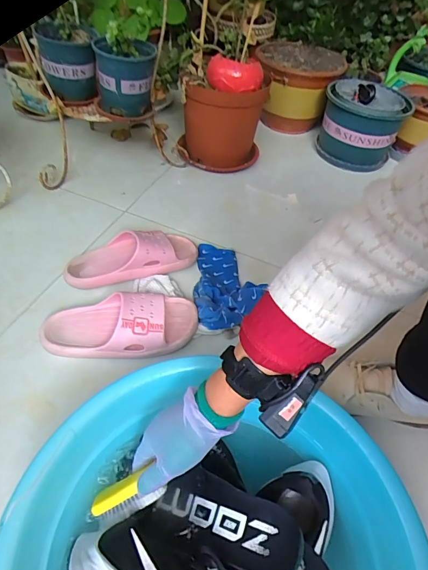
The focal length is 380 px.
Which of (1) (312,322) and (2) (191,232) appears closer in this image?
(1) (312,322)

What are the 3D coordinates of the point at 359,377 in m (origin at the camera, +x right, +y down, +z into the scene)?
(0.215, 0.136, 0.557)

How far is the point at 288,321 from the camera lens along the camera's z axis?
356mm

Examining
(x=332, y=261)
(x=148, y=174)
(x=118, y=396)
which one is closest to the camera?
(x=332, y=261)

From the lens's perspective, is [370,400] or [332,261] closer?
[332,261]

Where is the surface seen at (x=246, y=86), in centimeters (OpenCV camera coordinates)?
(7.5, -46.2, 88.0)

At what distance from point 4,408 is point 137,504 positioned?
260mm

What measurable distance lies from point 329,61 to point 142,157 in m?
0.62

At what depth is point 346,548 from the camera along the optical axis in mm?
424

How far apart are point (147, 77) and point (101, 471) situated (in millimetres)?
731

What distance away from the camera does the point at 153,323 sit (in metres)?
0.62

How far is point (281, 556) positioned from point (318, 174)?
3.177 ft

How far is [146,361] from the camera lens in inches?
25.06

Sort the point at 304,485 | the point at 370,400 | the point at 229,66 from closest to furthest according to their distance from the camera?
the point at 304,485 → the point at 370,400 → the point at 229,66

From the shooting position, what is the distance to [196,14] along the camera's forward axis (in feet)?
3.95

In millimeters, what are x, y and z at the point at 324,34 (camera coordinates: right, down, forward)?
(351, -797, 1204)

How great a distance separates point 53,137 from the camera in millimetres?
1040

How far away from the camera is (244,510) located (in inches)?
16.15

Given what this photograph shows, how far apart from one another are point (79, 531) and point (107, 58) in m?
0.77

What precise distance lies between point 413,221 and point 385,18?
1.46m

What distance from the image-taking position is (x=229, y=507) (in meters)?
0.42

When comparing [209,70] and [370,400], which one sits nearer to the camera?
[370,400]

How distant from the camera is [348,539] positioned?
0.42 metres
